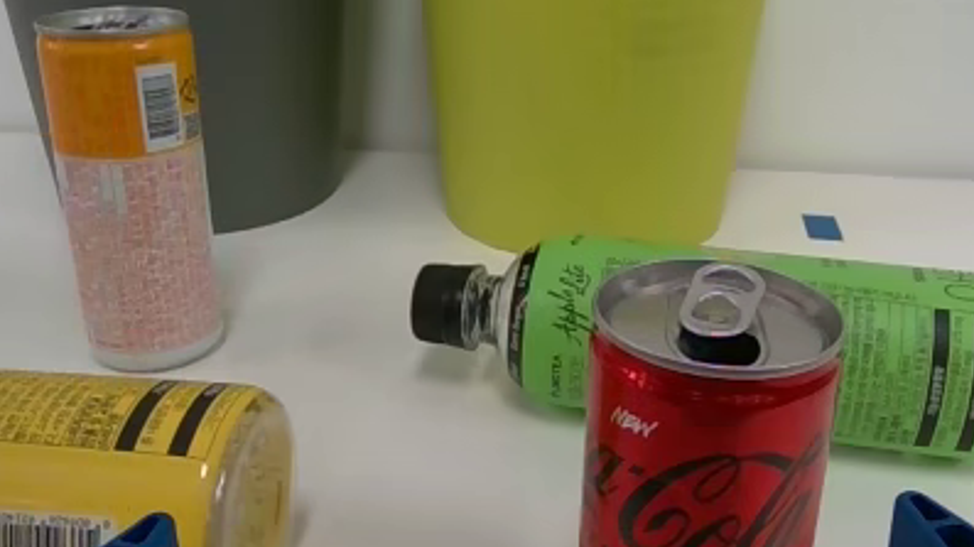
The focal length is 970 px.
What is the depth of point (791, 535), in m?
0.199
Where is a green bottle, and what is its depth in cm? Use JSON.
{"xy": [896, 354], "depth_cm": 30.7}
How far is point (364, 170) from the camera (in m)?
0.614
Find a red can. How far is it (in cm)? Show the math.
Position in the image: (710, 535)
Opposite edges: (582, 498), (817, 516)
Size in the image = sqrt((817 - 582)**2 + (516 - 498)**2) = 236 px
Physical size ~ 5.0 cm
Depth = focal length * physical size / size in the image = 970 * 5.0 / 236 = 20.6 cm
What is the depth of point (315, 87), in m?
0.526
